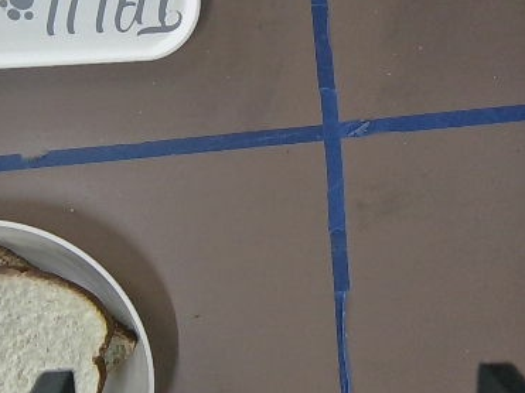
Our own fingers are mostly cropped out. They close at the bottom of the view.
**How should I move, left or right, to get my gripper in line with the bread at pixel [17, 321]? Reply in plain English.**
My answer: left.

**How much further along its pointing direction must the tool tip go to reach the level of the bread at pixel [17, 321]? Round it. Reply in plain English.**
Looks like 22 centimeters.

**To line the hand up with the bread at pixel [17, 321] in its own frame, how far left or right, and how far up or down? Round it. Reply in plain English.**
Move 13 centimeters to the left and 7 centimeters down.

